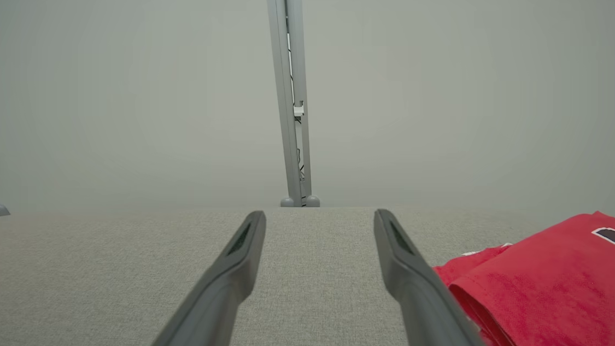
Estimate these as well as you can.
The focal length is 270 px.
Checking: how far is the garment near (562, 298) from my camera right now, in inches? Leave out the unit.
7.1

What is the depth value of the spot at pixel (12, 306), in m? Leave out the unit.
0.294

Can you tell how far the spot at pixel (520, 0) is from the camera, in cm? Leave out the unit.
57.2

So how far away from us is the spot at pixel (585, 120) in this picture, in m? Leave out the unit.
0.623

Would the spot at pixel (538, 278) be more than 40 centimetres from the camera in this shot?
No.

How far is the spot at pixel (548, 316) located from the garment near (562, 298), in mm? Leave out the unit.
20

